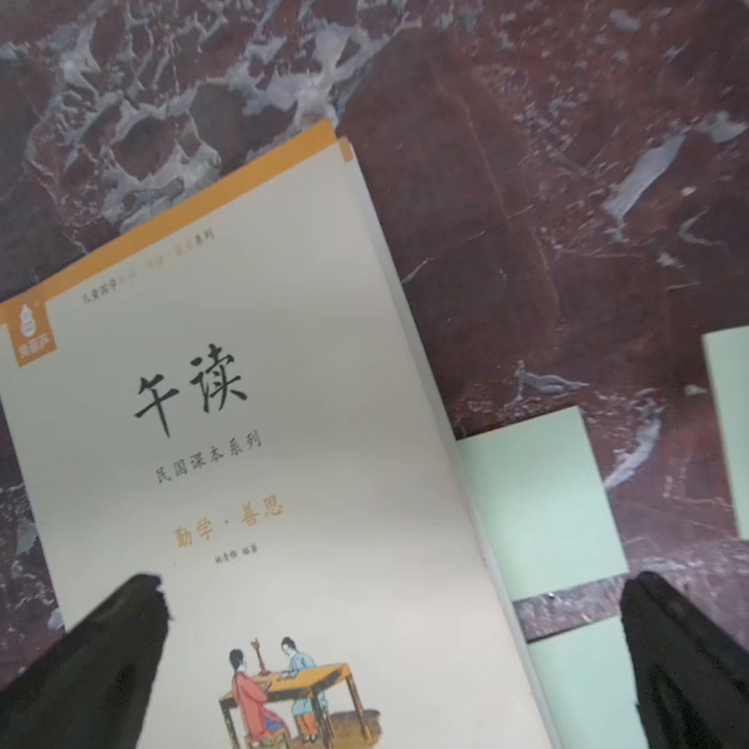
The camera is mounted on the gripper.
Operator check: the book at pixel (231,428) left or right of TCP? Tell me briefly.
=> Left for the book at pixel (231,428).
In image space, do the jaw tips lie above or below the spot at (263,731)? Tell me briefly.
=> In the picture, the jaw tips are above the spot at (263,731).
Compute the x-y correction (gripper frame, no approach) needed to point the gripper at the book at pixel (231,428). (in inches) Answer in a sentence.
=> To center the book at pixel (231,428) on the tool axis, the gripper moves 2.3 inches to the left and 1.0 inches down.
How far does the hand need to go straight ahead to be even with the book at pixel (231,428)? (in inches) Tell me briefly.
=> About 3.1 inches.
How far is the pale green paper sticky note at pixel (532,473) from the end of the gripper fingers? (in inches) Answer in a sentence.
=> The pale green paper sticky note at pixel (532,473) is 3.0 inches away.
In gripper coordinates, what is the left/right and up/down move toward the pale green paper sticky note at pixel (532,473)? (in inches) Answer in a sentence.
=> The in-plane displacement from the gripper axis to the pale green paper sticky note at pixel (532,473) amounts to 1.8 inches to the right and 1.0 inches down.
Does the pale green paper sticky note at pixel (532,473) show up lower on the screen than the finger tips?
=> No.
